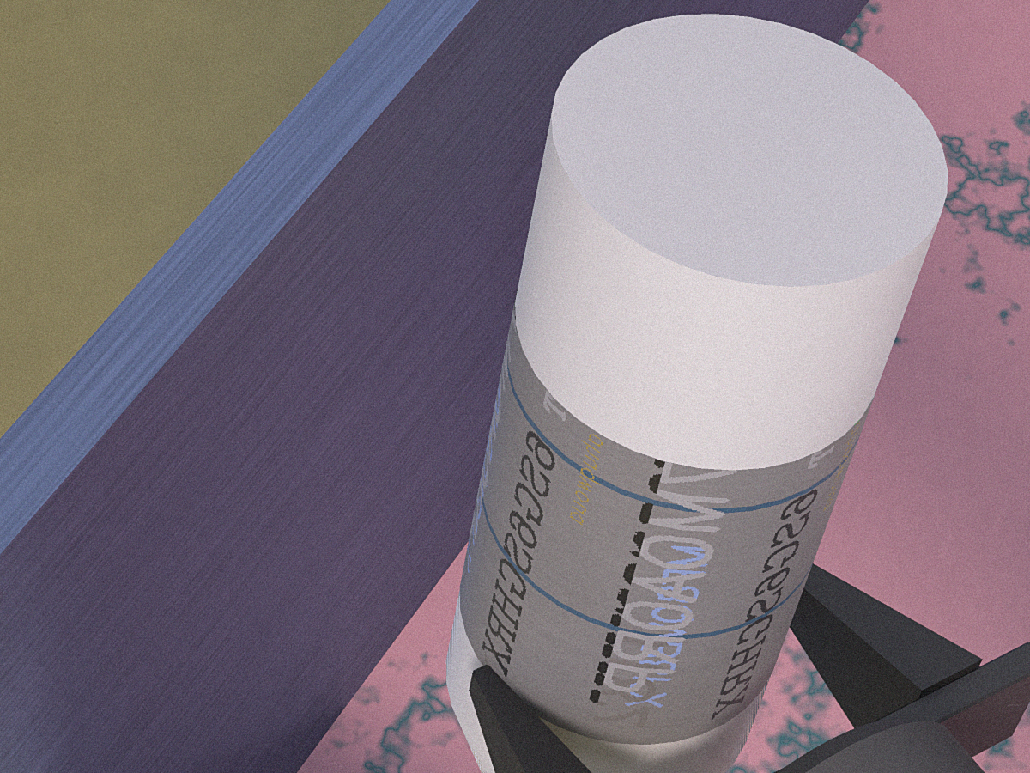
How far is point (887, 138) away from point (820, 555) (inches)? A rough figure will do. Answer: A string stretched from point (887, 138) to point (820, 555) would measure 20 inches.
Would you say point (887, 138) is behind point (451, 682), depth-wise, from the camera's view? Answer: no
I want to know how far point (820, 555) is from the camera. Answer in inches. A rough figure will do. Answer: The distance between the camera and point (820, 555) comes out to 33 inches.
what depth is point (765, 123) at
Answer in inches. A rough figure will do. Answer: Seen from the camera, point (765, 123) lies at a depth of 14 inches.
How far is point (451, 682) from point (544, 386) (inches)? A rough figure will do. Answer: Going straight from point (451, 682) to point (544, 386) covers 4 inches.
